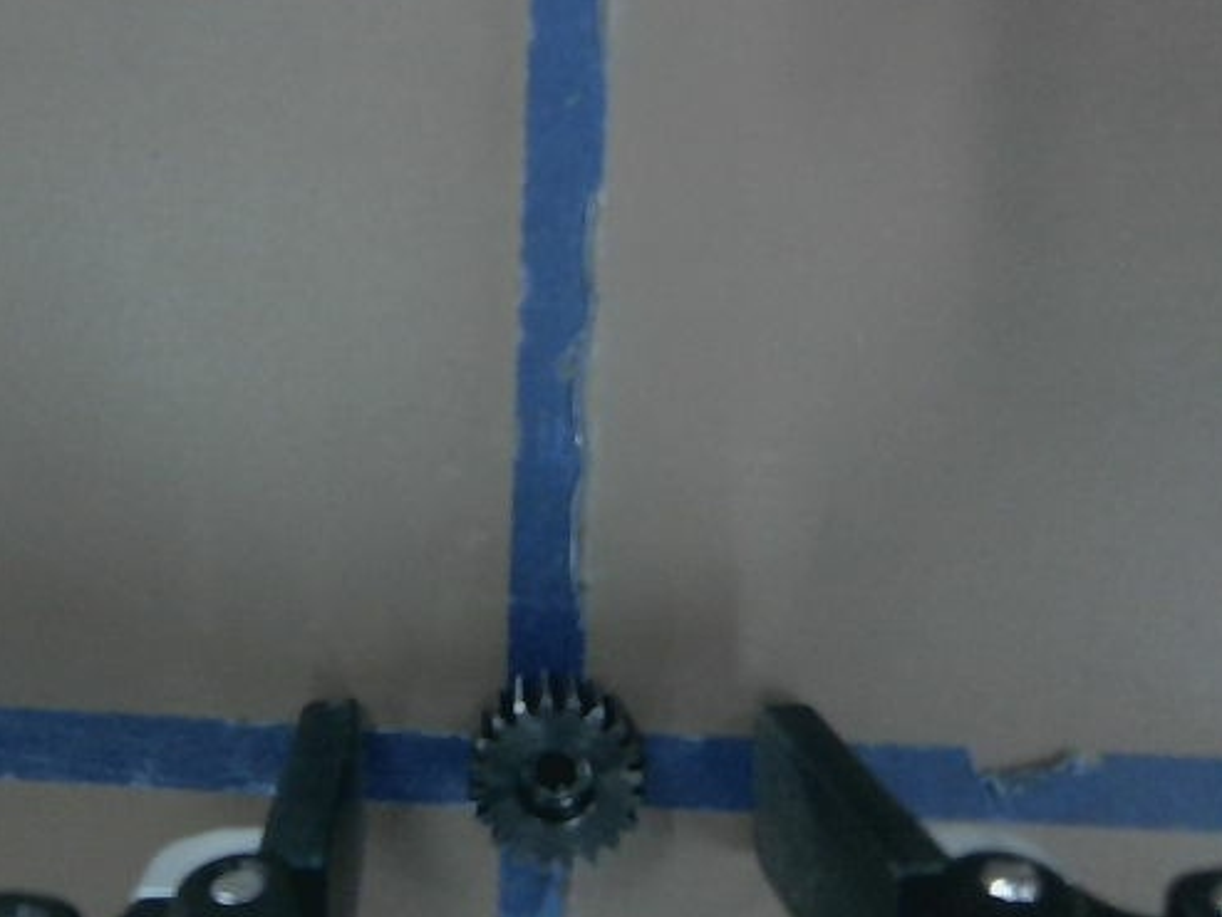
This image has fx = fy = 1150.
For the small dark bearing gear at [556, 757], the width is 0.021 meters.
